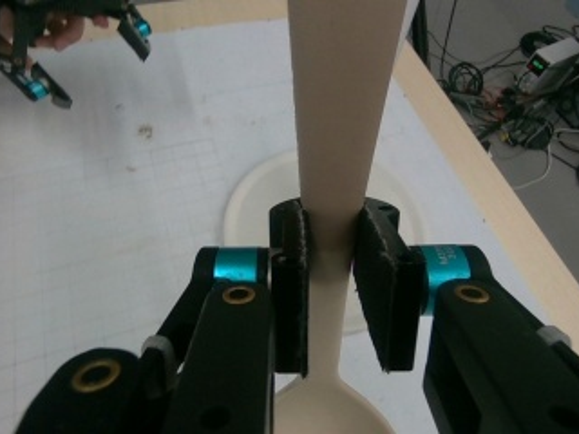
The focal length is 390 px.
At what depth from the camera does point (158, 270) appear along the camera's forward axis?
377 millimetres

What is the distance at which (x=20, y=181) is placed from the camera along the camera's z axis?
0.412 meters

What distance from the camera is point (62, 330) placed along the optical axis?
13.48 inches

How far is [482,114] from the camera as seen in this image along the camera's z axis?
4.749 ft

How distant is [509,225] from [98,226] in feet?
1.476

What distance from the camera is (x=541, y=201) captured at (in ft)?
4.224

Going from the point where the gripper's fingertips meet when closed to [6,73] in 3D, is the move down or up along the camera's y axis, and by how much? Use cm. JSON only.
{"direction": "up", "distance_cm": 12.7}

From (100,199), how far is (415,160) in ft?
1.174

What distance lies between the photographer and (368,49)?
63 millimetres

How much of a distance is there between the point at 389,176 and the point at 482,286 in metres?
0.384

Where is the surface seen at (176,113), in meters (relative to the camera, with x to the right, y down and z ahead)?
(-0.137, -0.127, 0.478)

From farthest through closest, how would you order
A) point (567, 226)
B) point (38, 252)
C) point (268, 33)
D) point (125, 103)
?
point (567, 226) → point (268, 33) → point (125, 103) → point (38, 252)

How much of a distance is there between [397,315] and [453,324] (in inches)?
0.61

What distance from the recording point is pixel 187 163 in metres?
0.442

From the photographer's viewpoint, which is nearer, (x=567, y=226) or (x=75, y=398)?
(x=75, y=398)

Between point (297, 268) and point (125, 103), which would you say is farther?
point (125, 103)

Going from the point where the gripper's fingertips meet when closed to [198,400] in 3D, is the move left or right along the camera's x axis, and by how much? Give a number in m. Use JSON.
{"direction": "left", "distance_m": 0.020}

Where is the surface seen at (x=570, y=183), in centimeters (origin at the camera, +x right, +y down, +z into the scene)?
(96.2, -11.5, 133.5)

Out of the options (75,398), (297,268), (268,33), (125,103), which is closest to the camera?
(75,398)

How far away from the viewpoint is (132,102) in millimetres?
480

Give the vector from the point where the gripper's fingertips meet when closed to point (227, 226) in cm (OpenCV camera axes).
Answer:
(-7.1, 0.4, 28.2)

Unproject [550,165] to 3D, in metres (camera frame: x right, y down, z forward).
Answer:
(0.915, -0.181, 1.367)

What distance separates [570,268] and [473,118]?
604mm

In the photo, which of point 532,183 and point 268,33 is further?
point 532,183

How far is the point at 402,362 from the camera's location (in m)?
0.085

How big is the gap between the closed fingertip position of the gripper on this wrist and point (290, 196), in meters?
0.308
